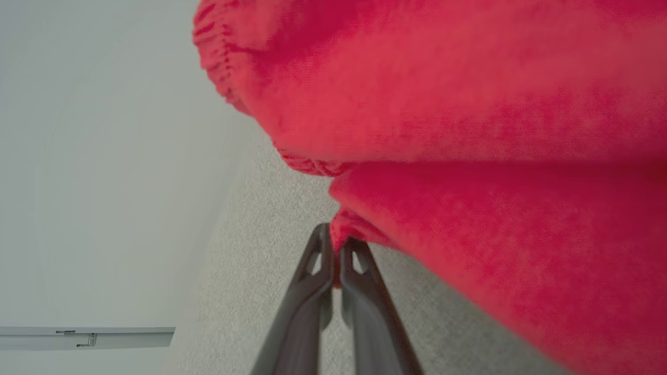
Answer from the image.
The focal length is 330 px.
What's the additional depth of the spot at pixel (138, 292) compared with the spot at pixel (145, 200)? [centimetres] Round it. About 10 centimeters.
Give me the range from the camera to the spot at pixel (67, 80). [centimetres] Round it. About 42 centimeters.
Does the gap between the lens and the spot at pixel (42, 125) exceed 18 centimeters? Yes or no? Yes.
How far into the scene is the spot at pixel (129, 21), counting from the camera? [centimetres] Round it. About 42 centimeters.
